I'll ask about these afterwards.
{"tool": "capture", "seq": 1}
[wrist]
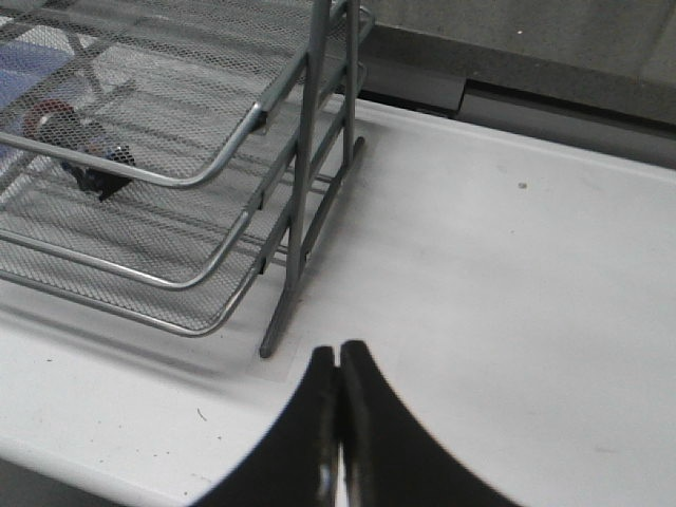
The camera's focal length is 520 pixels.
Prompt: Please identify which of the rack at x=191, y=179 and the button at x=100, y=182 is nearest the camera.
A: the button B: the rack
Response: B

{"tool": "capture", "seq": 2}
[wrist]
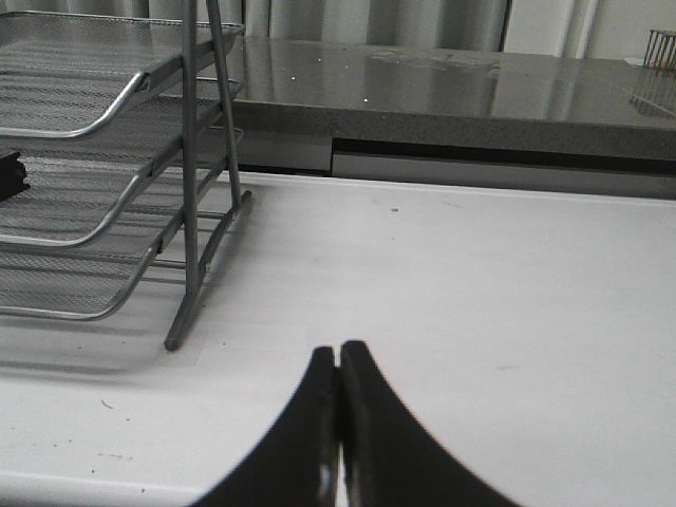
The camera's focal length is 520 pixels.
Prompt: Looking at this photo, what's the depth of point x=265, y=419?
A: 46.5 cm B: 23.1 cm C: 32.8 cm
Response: C

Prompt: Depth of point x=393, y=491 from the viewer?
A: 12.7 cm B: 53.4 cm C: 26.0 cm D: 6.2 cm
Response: D

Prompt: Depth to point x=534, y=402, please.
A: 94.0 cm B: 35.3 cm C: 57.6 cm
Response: B

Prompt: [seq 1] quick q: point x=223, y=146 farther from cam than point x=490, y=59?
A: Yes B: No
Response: B

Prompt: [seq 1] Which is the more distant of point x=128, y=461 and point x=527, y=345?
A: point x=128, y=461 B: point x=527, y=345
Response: B

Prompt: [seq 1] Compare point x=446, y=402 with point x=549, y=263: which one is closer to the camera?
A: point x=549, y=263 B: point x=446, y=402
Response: B

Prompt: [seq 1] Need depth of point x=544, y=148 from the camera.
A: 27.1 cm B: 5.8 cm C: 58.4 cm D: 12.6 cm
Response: C

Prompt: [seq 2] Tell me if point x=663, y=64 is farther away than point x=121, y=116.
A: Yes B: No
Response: A

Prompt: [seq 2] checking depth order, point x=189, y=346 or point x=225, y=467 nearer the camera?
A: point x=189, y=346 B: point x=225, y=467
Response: B

